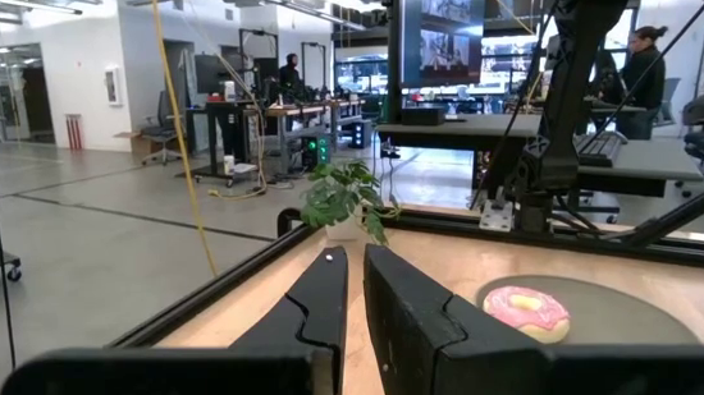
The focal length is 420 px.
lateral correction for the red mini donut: right
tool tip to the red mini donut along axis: 263 mm
